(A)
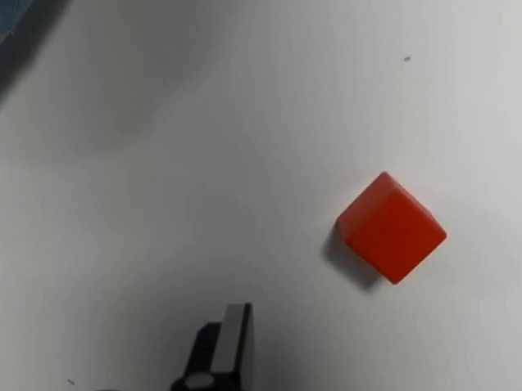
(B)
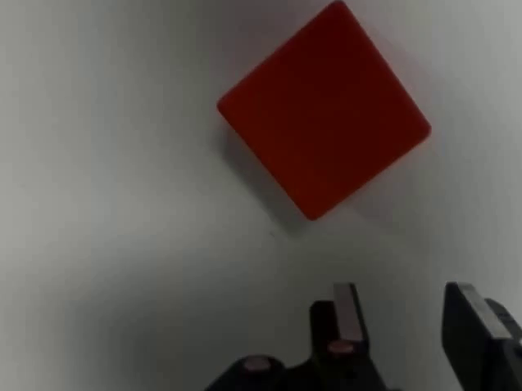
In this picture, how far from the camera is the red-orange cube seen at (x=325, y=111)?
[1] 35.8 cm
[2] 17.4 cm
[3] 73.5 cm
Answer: 2
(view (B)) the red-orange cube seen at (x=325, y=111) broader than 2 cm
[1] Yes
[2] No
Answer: 1
